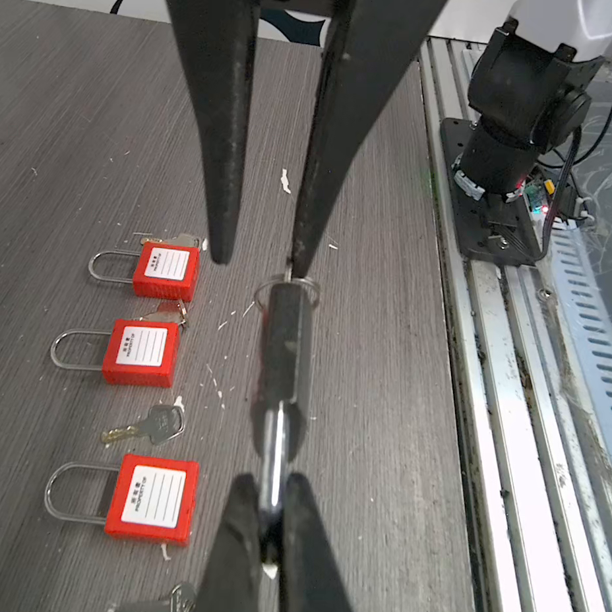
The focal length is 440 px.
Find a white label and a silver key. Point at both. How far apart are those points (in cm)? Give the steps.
White label: pixel (152, 508), depth ≈ 24.5 cm
Silver key: pixel (160, 425), depth ≈ 29.2 cm
Offset in the image plane ≈ 2.6 cm
Depth offset = 29.2 - 24.5 = 4.7 cm
Straight-line distance = √(offset in the image plane² + depth offset²) = √(2.6² + 4.7²) = 5.4 cm
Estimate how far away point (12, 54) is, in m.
0.57
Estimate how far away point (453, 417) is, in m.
0.31
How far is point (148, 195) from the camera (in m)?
0.43
